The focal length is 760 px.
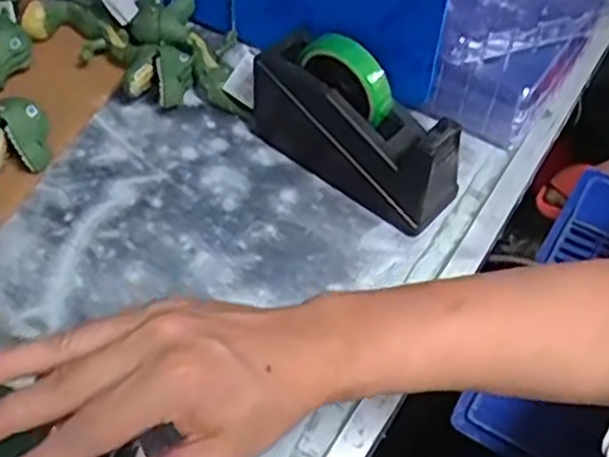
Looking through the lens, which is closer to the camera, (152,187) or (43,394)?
(43,394)

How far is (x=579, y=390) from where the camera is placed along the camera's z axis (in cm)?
39.9

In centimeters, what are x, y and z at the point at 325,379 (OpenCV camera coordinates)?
(1.0, 7.1, 35.6)

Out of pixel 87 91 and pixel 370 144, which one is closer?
pixel 370 144

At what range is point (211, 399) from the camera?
1.067 ft

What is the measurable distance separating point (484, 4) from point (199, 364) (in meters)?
0.570

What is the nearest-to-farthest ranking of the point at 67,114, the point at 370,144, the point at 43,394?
1. the point at 43,394
2. the point at 370,144
3. the point at 67,114

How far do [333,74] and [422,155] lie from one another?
0.351 ft

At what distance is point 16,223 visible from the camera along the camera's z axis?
68.6 cm

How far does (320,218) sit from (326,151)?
0.061 metres

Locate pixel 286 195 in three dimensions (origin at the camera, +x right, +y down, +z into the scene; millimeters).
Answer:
(-17, -31, 709)

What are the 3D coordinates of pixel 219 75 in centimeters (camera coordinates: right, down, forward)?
(-8.6, -15.5, 77.2)

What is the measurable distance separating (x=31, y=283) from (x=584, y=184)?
0.716 metres

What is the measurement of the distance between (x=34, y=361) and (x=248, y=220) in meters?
0.358

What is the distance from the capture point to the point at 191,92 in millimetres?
781

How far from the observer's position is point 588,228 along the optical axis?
99.7 centimetres

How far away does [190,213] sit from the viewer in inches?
27.26

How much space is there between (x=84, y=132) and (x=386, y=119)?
307 mm

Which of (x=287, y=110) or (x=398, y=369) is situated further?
(x=287, y=110)

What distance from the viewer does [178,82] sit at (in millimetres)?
752

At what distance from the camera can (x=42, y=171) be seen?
70.6cm

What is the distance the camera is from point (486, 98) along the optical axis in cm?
72.5

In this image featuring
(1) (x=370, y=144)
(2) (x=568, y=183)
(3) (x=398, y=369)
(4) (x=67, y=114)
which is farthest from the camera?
(2) (x=568, y=183)
